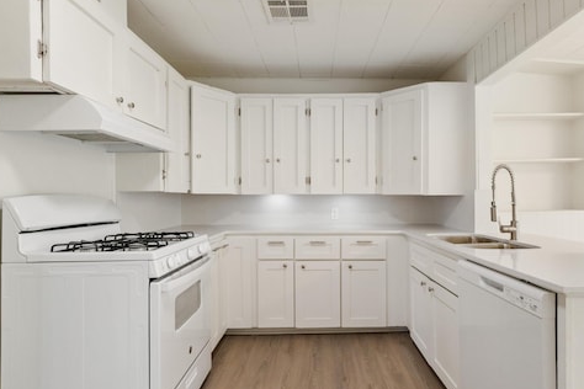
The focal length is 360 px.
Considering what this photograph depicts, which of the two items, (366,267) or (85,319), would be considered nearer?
(85,319)

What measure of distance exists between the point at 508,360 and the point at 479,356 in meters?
0.27

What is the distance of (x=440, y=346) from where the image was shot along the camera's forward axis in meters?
2.28

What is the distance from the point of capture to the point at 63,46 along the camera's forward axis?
5.21 ft

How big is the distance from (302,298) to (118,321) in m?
1.82

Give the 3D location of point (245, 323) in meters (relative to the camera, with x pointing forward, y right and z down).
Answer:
(3.26, -0.40, 1.17)

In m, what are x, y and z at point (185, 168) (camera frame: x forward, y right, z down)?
(3.17, -0.91, -0.23)

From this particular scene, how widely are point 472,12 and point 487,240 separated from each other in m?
1.63

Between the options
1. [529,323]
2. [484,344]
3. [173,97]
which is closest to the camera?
[529,323]

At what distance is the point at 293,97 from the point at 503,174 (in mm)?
2116

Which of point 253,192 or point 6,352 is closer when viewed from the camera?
point 6,352

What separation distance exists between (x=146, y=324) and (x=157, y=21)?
2131 millimetres

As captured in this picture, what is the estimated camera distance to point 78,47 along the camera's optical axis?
169cm

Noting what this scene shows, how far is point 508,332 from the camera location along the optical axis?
1.39m

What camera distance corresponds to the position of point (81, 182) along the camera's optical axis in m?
2.25

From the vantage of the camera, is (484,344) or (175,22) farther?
(175,22)

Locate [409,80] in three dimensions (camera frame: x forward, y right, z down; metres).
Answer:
(3.87, 1.32, -1.27)

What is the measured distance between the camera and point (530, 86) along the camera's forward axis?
322 centimetres

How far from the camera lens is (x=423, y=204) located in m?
3.81

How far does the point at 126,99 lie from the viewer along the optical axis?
2.17 meters

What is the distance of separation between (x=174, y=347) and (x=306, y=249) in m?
1.57

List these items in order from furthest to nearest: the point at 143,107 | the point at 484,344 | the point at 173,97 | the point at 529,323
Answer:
the point at 173,97 > the point at 143,107 > the point at 484,344 > the point at 529,323

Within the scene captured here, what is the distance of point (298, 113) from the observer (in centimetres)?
356
